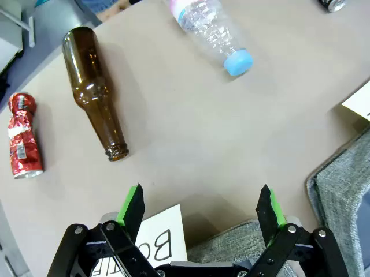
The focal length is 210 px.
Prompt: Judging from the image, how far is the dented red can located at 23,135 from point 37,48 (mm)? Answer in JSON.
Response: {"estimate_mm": 1376}

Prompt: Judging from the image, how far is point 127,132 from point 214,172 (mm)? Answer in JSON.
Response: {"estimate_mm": 113}

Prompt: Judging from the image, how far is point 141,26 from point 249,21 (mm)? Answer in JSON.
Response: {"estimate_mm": 154}

